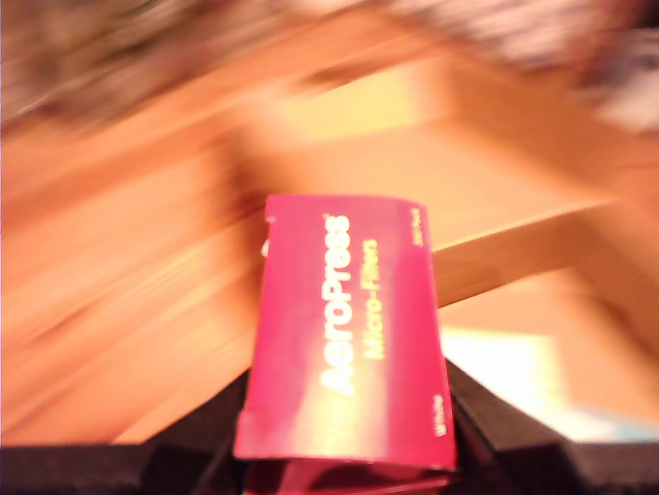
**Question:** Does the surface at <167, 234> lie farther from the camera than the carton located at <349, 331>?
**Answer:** yes

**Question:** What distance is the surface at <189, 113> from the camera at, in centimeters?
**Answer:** Close to 45.4 cm.

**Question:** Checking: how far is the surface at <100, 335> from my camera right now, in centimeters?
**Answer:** Looks like 28.7 cm.

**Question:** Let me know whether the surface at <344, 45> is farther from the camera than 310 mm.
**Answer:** yes

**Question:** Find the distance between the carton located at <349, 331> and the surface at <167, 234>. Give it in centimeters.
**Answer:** Best guess: 28.8 cm.

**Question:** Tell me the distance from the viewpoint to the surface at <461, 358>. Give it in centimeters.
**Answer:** It's 29.4 cm away.

